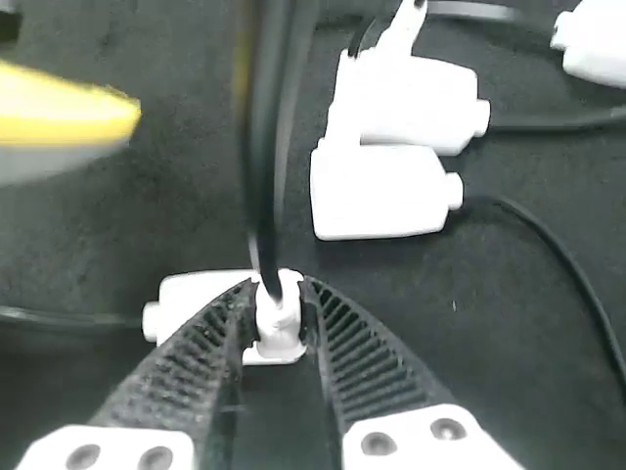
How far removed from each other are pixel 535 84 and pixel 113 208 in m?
0.18

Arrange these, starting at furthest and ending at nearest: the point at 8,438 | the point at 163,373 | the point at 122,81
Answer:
the point at 122,81
the point at 8,438
the point at 163,373

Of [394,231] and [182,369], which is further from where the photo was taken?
[394,231]

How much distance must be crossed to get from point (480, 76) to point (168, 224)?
5.49 inches

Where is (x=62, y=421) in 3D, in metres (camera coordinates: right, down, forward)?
(-0.090, 0.064, 0.152)

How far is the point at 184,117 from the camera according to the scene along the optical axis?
17.6 centimetres

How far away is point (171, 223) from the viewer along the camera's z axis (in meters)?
0.17

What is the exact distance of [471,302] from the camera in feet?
0.54

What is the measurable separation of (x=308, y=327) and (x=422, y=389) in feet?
0.14

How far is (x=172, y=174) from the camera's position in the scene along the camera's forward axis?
6.73 inches

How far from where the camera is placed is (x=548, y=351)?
164 mm

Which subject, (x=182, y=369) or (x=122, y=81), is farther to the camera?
(x=122, y=81)

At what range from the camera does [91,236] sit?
0.541 feet

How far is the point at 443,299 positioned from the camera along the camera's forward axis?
0.540 feet

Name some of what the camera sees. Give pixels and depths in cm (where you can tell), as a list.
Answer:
- small white two-prong plug (277, 324): 11.9 cm
- white outlet socket (190, 299)

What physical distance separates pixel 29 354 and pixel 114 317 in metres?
0.03

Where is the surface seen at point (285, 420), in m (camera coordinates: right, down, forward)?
(-0.013, 0.064, 0.154)

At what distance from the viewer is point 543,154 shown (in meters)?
0.18
